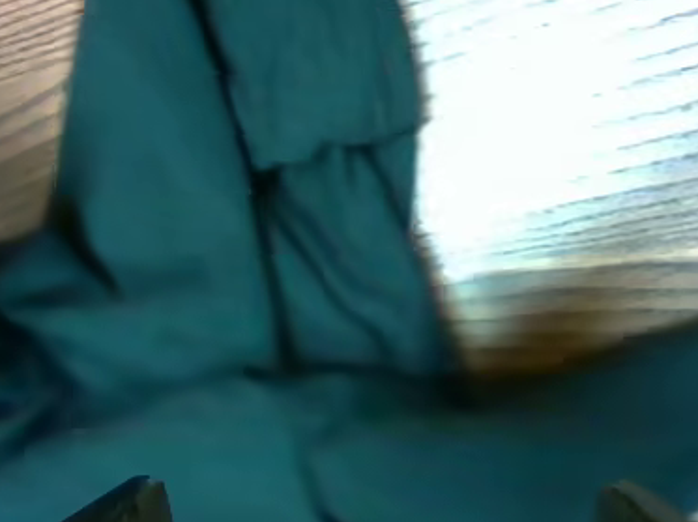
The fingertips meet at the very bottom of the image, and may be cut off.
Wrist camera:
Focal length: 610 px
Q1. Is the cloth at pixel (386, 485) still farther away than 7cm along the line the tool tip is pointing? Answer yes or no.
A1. Yes.

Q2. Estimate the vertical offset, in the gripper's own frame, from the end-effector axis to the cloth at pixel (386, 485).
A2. 11.2cm down.

